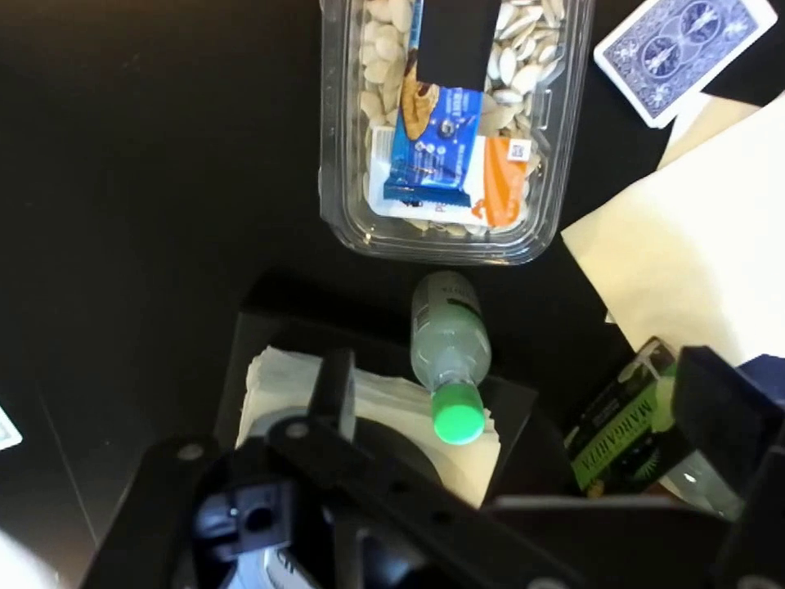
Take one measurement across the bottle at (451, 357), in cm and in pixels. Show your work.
True size ≈ 4.5 cm
Edge pixels: (412, 367), (490, 348)
Size in the image = √((490 − 412)² + (367 − 348)²) = 80 px
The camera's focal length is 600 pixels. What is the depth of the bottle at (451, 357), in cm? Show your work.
Distance from the camera = focal length × true size ÷ size in the image = 600 × 4.5 ÷ 80 = 33.8 cm
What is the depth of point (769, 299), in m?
0.434
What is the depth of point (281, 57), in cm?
38.4
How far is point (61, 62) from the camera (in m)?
0.389
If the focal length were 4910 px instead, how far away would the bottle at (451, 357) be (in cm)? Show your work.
Distance from the camera = focal length × true size ÷ size in the image = 4910 × 4.5 ÷ 80 = 276.2 cm
